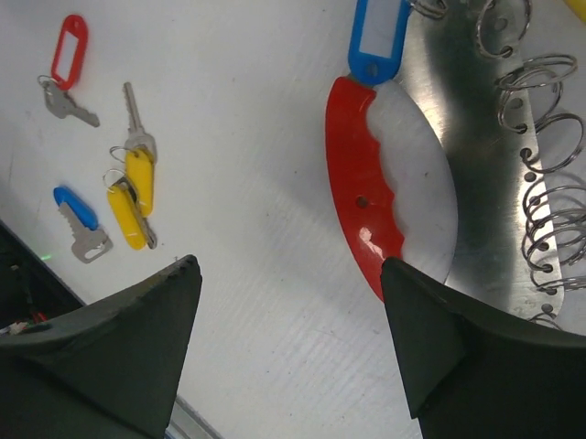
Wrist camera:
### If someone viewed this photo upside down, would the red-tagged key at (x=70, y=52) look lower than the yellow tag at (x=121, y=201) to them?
Yes

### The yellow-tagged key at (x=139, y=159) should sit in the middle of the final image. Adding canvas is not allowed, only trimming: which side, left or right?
Right

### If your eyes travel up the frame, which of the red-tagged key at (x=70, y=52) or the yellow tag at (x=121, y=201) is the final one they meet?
The red-tagged key

